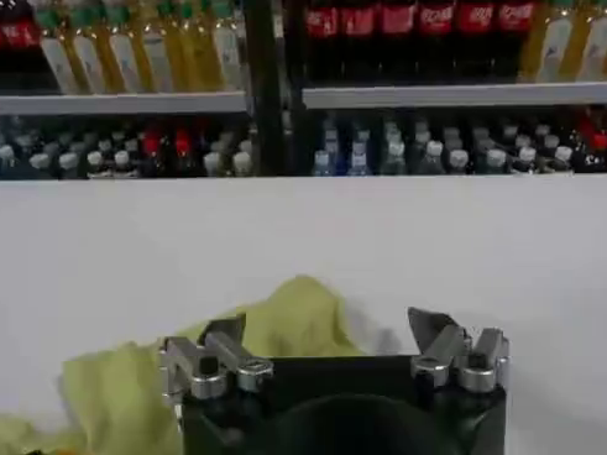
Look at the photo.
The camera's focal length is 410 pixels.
### Depth order question: does point (x=155, y=144) come after point (x=265, y=314) going away from the camera?
Yes.

### How far off is point (x=155, y=144) from point (x=393, y=262)? No need to be exact.
82 centimetres.

### what depth is point (x=30, y=51) at
No need to be exact.
88 centimetres.

